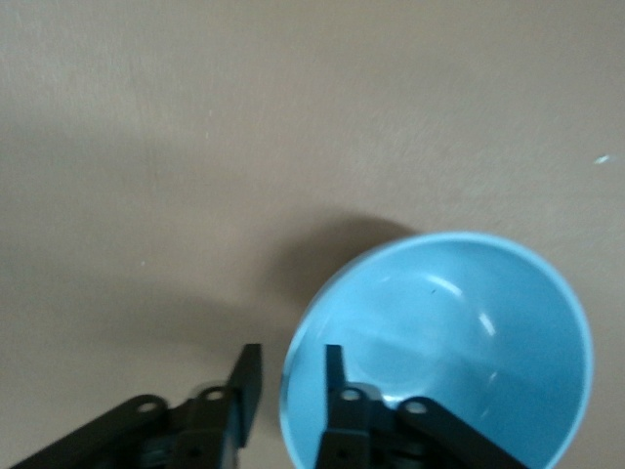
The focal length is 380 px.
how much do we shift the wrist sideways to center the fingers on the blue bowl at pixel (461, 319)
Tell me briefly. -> Estimate: 8.4cm right.
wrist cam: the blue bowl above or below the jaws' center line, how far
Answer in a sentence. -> Jog 1.8cm up.
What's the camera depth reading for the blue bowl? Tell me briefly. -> 19.2cm, roughly.
